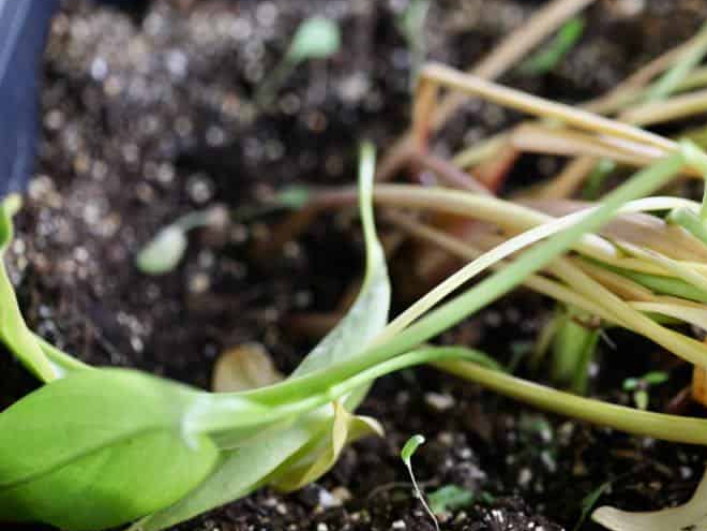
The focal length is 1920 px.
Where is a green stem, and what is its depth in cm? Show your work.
Location: (477, 292)
Edges: (254, 401), (685, 160)
Apparent size = √((685 − 254)² + (401 − 160)²) = 494 px
Actual size ≈ 8.4 cm
Depth = focal length × actual size / apparent size = 1920 × 8.4 / 494 = 32.6 cm
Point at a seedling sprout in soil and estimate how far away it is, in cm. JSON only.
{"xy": [415, 484], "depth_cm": 37.0}
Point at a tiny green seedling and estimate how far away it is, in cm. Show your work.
Location: (179, 229)
Edges: (137, 260), (306, 187)
Apparent size = √((306 − 137)² + (260 − 187)²) = 184 px
Actual size ≈ 4.6 cm
Depth = focal length × actual size / apparent size = 1920 × 4.6 / 184 = 48.0 cm
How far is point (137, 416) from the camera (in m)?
0.332
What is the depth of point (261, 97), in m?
0.525
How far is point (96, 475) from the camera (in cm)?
35.1
